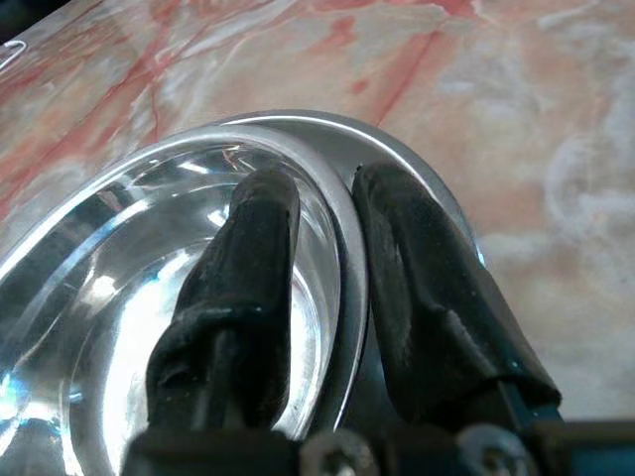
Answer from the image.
Prompt: Measure the plate at 421,168 to the steel bowl at 109,297, straight line.
Response: 13.1 cm

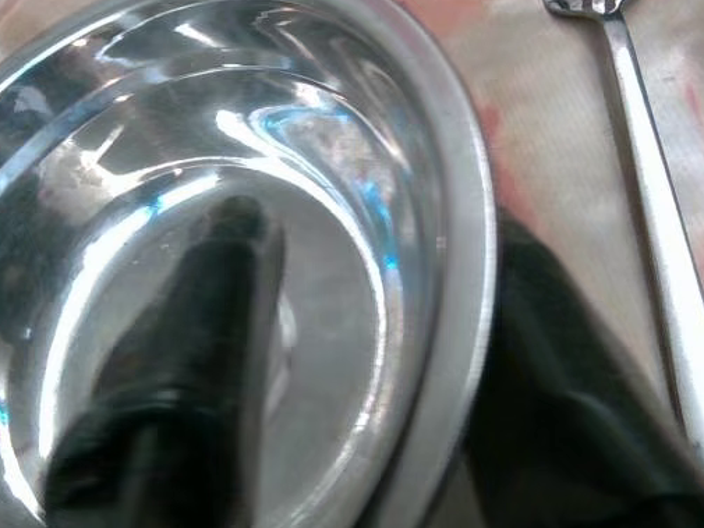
Prompt: Measure the spot at pixel 85,116 to the silver metal fork at 650,211, straight line.
Response: 14.0 cm

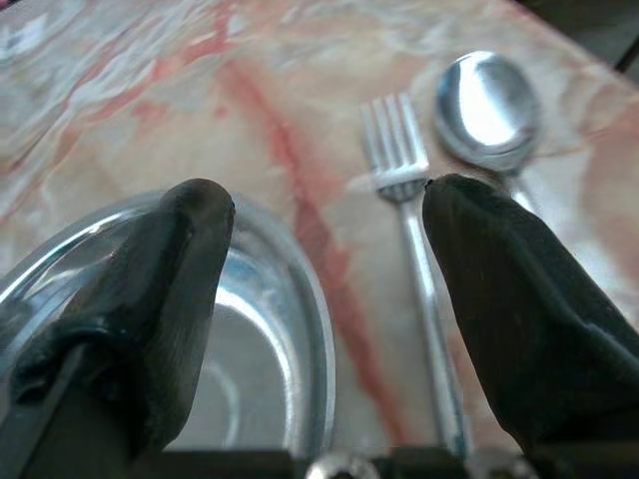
Prompt: Measure the spot at pixel 97,177 to the spot at pixel 163,69, straight line.
Response: 12.2 cm

